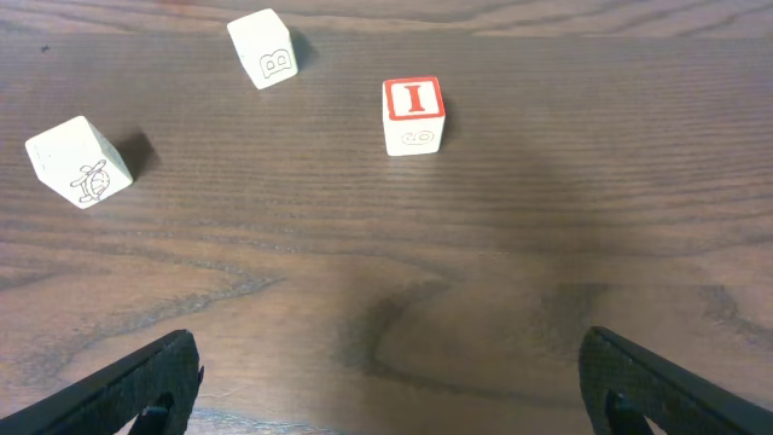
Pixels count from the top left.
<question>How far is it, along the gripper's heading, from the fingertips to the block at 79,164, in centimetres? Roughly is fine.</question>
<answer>11 centimetres</answer>
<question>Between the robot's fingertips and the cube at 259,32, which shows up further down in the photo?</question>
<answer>the robot's fingertips</answer>
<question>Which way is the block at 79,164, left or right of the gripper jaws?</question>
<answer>left</answer>
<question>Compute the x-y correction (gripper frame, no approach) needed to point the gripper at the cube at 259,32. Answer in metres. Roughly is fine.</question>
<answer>0.07 metres left; 0.07 metres up</answer>
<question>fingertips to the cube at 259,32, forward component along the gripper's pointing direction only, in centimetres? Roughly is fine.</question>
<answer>18 centimetres</answer>
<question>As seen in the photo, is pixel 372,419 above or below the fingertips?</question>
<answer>below</answer>
